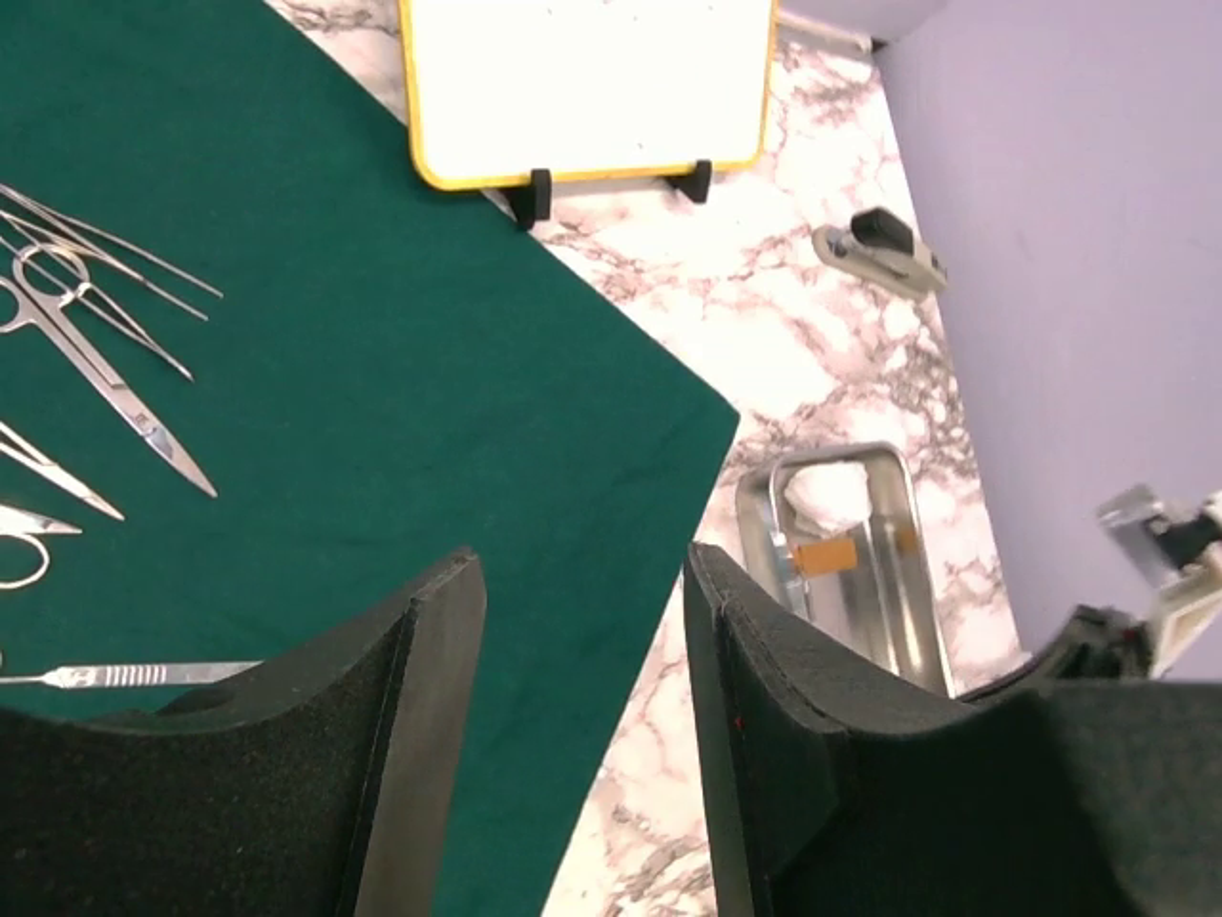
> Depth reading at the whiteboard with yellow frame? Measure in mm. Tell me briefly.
434 millimetres or so.
